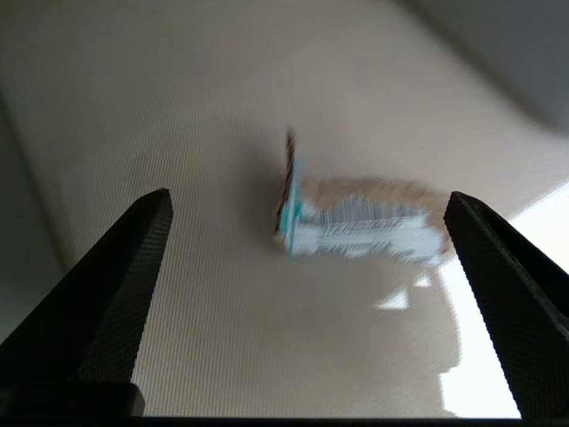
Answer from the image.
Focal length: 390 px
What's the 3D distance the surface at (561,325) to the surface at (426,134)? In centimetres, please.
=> 16.7 cm or so.
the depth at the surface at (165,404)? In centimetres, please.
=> The depth is 17.0 cm.
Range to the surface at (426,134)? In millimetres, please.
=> Approximately 225 mm.
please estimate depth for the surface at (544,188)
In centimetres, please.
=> I'd estimate 21.1 cm.
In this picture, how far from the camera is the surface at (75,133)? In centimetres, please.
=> The camera is 22.7 cm from the surface at (75,133).
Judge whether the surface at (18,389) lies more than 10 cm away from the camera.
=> no
